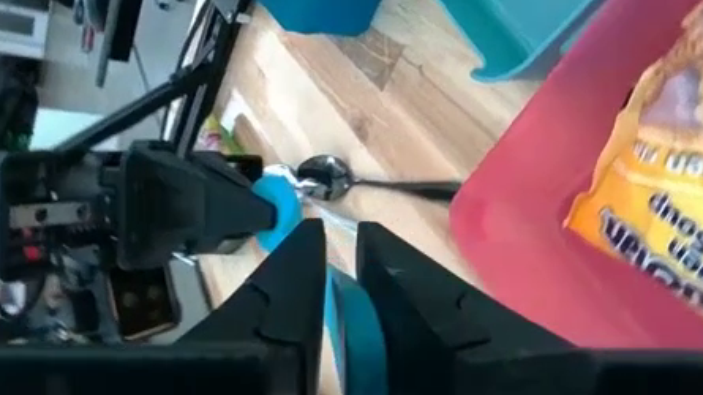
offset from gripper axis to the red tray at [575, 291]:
12.3 cm to the right; 9.0 cm down
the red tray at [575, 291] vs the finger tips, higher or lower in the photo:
lower
